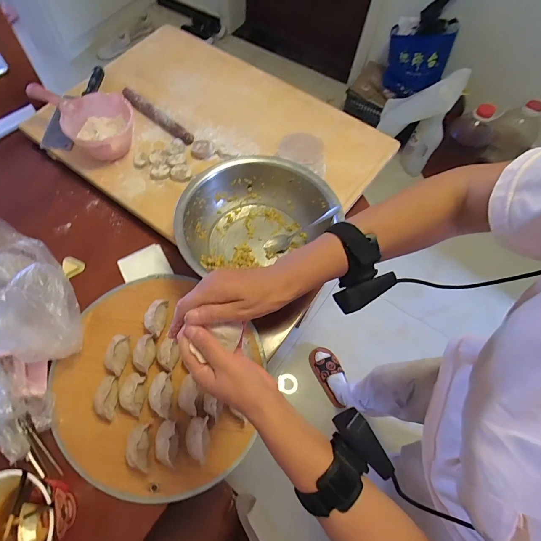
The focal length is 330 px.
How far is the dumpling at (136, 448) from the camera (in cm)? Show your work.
Opposite edges: (139, 424), (136, 470)
Real size ≈ 7.8 cm
Apparent size = √((139 - 136)² + (470 - 424)²) = 46 px
Distance = focal length · real size / apparent size = 330 · 7.8 / 46 = 56.0 cm
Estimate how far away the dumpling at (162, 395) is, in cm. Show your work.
Opposite edges: (164, 371), (158, 416)
Real size ≈ 8.1 cm
Apparent size = √((164 - 158)² + (416 - 371)²) = 45 px
Distance = focal length · real size / apparent size = 330 · 8.1 / 45 = 59.4 cm
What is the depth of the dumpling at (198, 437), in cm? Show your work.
Opposite edges: (199, 417), (199, 464)
Real size ≈ 7.9 cm
Apparent size = 464 - 417 = 47 px
Distance = focal length · real size / apparent size = 330 · 7.9 / 47 = 55.5 cm
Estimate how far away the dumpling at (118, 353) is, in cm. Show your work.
Opposite edges: (124, 335), (109, 373)
Real size ≈ 7.4 cm
Apparent size = √((124 - 109)² + (373 - 335)²) = 41 px
Distance = focal length · real size / apparent size = 330 · 7.4 / 41 = 59.6 cm
